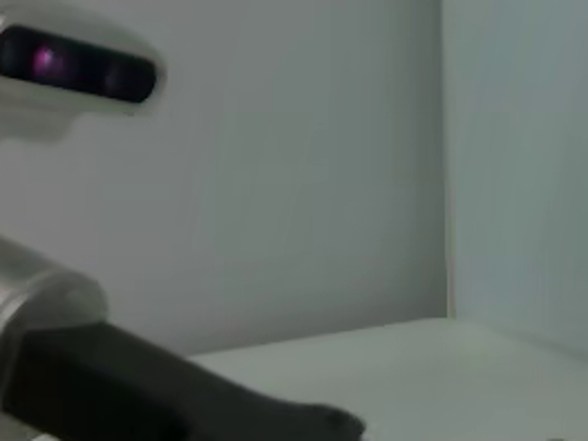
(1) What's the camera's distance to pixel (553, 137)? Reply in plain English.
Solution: The camera sees pixel (553, 137) at a depth of 798 mm.
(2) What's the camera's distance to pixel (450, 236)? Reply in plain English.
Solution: The camera sees pixel (450, 236) at a depth of 924 mm.
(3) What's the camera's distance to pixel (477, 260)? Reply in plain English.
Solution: The camera sees pixel (477, 260) at a depth of 892 mm.
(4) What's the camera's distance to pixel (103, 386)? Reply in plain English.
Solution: The camera sees pixel (103, 386) at a depth of 399 mm.
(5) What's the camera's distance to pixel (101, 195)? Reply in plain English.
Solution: The camera sees pixel (101, 195) at a depth of 838 mm.
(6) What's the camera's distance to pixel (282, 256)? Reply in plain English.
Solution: The camera sees pixel (282, 256) at a depth of 899 mm.
